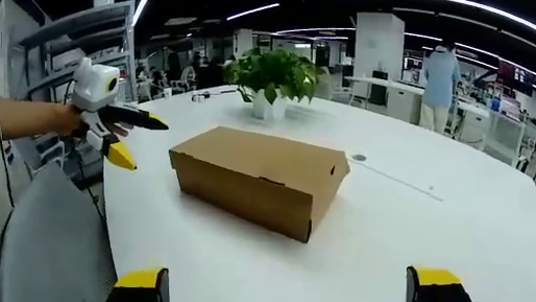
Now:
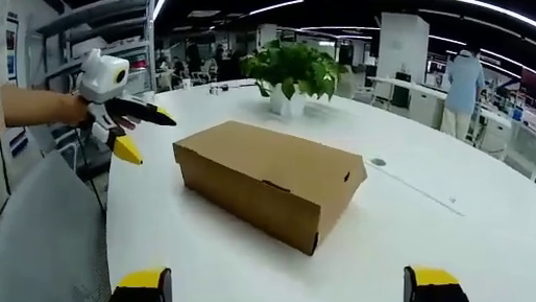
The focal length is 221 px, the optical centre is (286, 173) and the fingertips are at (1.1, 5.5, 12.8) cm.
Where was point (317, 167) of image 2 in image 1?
[306, 163]
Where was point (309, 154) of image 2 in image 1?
[297, 152]
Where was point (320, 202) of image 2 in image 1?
[312, 192]
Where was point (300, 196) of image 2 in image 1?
[294, 189]
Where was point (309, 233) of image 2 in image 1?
[303, 221]
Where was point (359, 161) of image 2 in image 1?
[342, 156]
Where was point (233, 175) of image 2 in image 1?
[229, 174]
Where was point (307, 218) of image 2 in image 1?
[300, 209]
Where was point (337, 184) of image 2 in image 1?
[325, 177]
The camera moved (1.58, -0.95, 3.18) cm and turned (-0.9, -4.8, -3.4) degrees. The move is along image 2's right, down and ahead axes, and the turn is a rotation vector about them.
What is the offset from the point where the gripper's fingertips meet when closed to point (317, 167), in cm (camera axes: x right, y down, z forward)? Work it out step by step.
In image 1: (306, 163)
Lens distortion: small
Corrected for the turn = (306, 163) rotated by (0.9, 4.8, 3.4) degrees = (326, 161)
Shift in x = 326 - 317 = 9 px, too small to triangulate
Depth ≈ 30.1 cm
Right of the camera = (x - centre x) * depth / focal length = (317 - 286) * 30.1 / 221 = 4.2 cm
Down from the camera = (y - centre y) * depth / focal length = (167 - 173) * 30.1 / 221 = -0.8 cm
Offset = (right, down, depth) - fingertips = (4.2, -0.8, 30.1) - (1.1, 5.5, 12.8) = (3.1, -6.3, 17.3) cm
Between the fingers? no
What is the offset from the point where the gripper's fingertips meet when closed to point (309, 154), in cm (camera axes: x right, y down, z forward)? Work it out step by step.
In image 1: (297, 152)
Lens distortion: small
Corrected for the turn = (297, 152) rotated by (0.9, 4.8, 3.4) degrees = (317, 150)
Shift in x = 317 - 309 = 8 px, too small to triangulate
Depth ≈ 33.9 cm
Right of the camera = (x - centre x) * depth / focal length = (309 - 286) * 33.9 / 221 = 3.5 cm
Down from the camera = (y - centre y) * depth / focal length = (154 - 173) * 33.9 / 221 = -2.9 cm
Offset = (right, down, depth) - fingertips = (3.5, -2.9, 33.9) - (1.1, 5.5, 12.8) = (2.4, -8.4, 21.1) cm
Between the fingers? no
